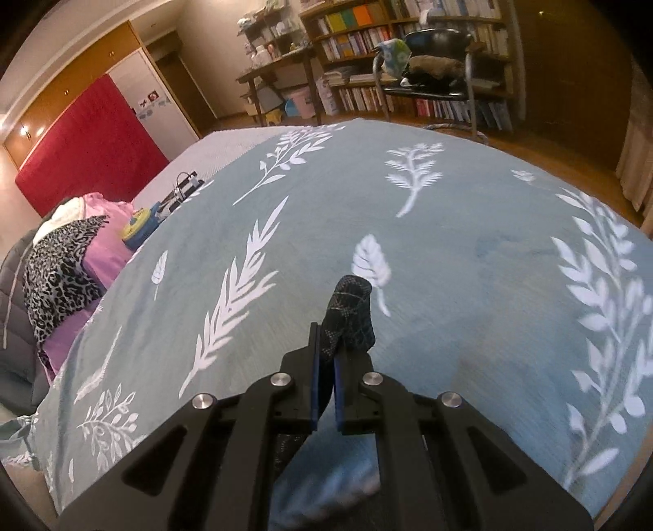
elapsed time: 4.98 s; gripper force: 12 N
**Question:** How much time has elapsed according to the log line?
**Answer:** 4.98 s

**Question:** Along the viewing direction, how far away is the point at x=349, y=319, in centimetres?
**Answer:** 10.7

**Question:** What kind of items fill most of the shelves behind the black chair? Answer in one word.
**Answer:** Books

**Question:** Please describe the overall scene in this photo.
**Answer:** A black gripper holds a strip of dark patterned cloth above a large grey-blue fabric printed with white leaves. Behind it are a full bookcase, a black chair and a small table, with a red panel to the left. Some clothes, including a pink item and a leopard-print one, lie in a heap on the left side.

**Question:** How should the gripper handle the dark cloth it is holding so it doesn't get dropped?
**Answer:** Keep the jaws closed firmly on the cloth and lift it slowly.

